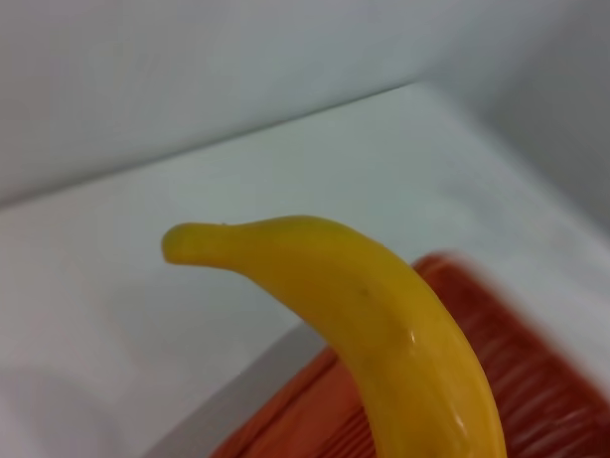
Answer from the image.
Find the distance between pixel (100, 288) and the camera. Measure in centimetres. Relative to the camera, pixel (100, 288) sits at a depth of 43.3 centimetres.
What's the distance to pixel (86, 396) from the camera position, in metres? In this image, the depth of pixel (86, 396) is roughly 0.376 metres.
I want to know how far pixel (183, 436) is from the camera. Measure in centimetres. Pixel (183, 436) lies at roughly 38.4 centimetres from the camera.
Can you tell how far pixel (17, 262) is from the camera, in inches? The range from the camera to pixel (17, 262) is 16.6 inches.
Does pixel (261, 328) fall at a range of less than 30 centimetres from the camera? No
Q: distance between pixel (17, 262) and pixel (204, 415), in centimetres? Straight-line distance, pixel (17, 262) to pixel (204, 415): 16.8 centimetres.
